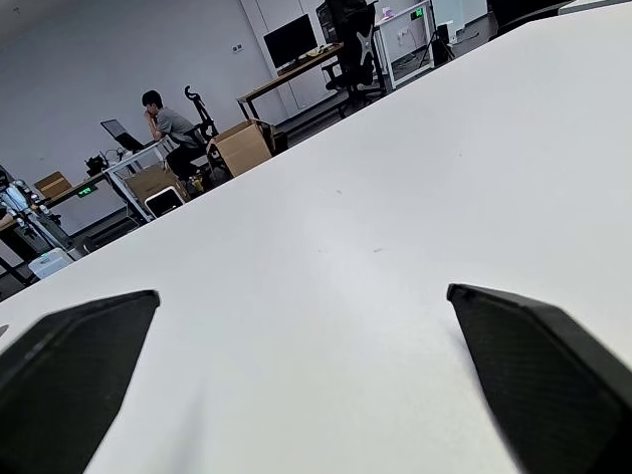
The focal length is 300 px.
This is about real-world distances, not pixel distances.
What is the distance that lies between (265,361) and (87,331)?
0.078 m

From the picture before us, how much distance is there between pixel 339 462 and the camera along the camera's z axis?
0.086 meters

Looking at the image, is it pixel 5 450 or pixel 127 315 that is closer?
pixel 5 450

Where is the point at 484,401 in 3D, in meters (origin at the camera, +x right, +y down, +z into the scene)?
(0.047, 0.046, 0.082)

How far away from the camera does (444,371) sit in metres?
0.096

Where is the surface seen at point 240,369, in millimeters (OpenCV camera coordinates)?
(-33, 59, 131)

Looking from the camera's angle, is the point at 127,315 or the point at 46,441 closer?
the point at 46,441

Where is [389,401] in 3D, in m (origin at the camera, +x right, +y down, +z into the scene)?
(0.024, 0.053, 0.095)

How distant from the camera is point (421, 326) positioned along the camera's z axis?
0.377 ft

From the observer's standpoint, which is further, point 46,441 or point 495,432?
point 495,432

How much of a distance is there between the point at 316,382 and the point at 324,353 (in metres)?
0.013

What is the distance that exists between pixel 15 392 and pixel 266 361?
93mm

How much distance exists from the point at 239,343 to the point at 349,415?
0.070 metres

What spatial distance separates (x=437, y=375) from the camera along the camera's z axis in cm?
9.6

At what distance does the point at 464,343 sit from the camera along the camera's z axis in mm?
100

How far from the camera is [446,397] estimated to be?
0.292 feet

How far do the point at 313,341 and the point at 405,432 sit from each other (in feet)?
0.179

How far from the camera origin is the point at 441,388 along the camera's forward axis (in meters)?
0.092

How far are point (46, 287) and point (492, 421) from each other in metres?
0.508

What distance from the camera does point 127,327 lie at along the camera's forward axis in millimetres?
82

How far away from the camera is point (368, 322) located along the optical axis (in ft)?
0.424
